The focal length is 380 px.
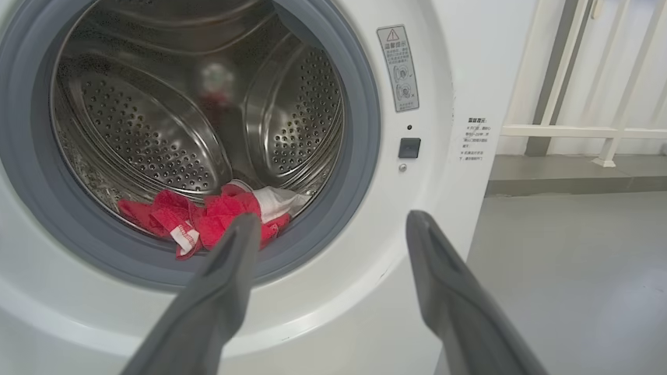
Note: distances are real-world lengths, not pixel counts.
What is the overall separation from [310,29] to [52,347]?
15.79 inches

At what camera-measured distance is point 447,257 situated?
8.6 cm

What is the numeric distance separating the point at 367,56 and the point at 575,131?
1635 millimetres

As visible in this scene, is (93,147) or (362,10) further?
(93,147)

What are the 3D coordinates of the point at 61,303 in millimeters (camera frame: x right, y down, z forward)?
(-275, 118, 374)

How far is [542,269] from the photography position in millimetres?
1050

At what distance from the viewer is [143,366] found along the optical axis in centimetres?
6.1

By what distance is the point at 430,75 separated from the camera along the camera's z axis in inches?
14.42

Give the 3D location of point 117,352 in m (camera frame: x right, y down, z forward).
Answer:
(-0.229, 0.176, 0.396)

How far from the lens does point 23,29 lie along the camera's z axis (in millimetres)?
272

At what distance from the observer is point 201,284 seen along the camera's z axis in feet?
0.262

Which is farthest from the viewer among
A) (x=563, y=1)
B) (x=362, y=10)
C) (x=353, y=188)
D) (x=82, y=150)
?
(x=563, y=1)

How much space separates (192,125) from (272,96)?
0.154 metres

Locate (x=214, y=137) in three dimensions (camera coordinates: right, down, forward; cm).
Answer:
(-21.8, -9.2, 69.8)

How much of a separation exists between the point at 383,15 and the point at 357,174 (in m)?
0.152

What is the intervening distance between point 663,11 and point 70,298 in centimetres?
209.9

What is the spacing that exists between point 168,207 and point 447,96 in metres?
0.341

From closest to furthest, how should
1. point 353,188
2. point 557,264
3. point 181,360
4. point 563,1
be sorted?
point 181,360 < point 353,188 < point 557,264 < point 563,1

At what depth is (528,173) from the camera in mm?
1544

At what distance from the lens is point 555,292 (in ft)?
3.137

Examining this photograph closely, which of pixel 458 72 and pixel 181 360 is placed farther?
pixel 458 72

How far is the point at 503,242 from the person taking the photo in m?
1.169
